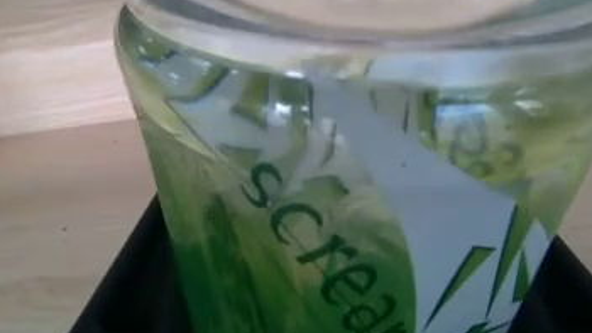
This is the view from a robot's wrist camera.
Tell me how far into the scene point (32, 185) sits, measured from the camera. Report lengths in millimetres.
Point (32, 185) sits about 423 mm away.
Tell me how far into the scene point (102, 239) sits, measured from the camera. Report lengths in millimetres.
Point (102, 239) sits about 349 mm away.
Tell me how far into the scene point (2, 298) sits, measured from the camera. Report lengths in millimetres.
Point (2, 298) sits about 312 mm away.
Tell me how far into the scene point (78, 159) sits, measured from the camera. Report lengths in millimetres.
Point (78, 159) sits about 448 mm away.
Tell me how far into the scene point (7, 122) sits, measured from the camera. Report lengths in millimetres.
Point (7, 122) sits about 502 mm away.
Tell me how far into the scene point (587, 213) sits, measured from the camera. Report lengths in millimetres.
Point (587, 213) sits about 306 mm away.
